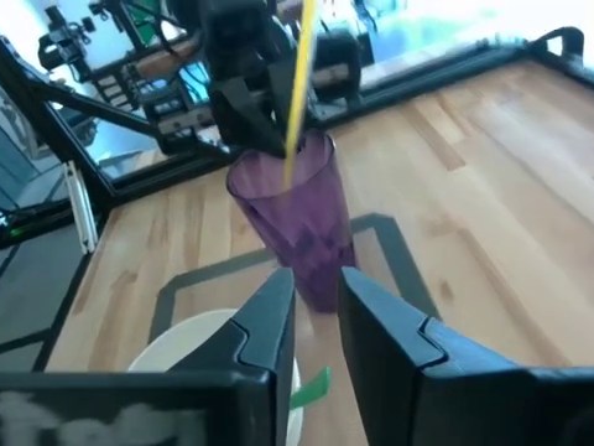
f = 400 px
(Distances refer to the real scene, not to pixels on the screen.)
Distance from the spot at pixel <130, 352> to the spot at pixel <427, 260>? -> Approximately 32.6 cm.
distance camera the spot at pixel <219, 67> -> Approximately 26.2 cm.
Between the spot at pixel <232, 348> and the spot at pixel <427, 260>, which is at greater depth? -> The spot at pixel <427, 260>.
